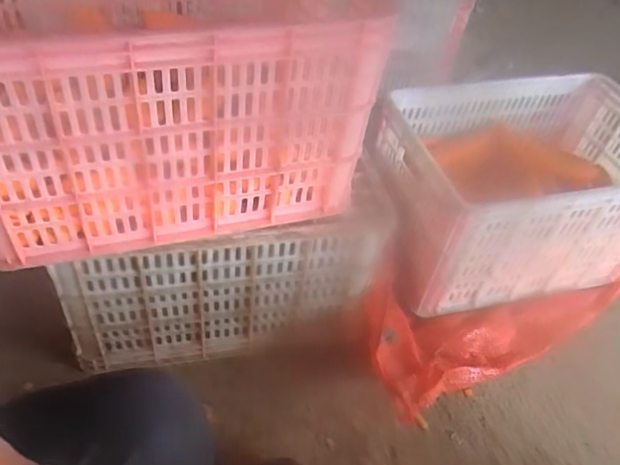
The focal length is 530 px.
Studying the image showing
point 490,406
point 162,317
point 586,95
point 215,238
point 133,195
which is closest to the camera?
point 133,195

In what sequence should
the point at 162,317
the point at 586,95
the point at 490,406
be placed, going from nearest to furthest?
1. the point at 162,317
2. the point at 490,406
3. the point at 586,95

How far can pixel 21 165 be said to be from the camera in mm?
524

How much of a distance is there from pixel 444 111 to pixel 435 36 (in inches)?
11.49

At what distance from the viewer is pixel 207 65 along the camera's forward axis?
0.517m

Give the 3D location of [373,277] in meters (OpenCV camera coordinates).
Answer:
(0.096, 0.070, 0.814)

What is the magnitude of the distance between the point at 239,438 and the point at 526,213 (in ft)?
1.855

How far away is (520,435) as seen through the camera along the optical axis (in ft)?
2.834

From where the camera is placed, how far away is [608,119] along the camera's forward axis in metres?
1.065

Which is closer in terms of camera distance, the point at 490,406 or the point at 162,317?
the point at 162,317

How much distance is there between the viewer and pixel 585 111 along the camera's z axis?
1137mm

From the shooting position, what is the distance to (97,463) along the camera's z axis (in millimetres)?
348

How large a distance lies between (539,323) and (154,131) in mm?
759

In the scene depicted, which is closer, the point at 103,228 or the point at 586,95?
the point at 103,228

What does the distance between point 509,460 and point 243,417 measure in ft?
1.403

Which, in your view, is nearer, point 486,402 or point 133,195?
point 133,195

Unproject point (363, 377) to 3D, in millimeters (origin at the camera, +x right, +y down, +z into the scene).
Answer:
(83, 228, 814)

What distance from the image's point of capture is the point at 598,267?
1.008 meters

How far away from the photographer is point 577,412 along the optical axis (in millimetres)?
904

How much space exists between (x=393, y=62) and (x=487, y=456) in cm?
88.5

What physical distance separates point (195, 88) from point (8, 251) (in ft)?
0.958

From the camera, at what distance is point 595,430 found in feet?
2.927

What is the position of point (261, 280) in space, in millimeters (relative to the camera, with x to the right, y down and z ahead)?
(-72, 71, 760)
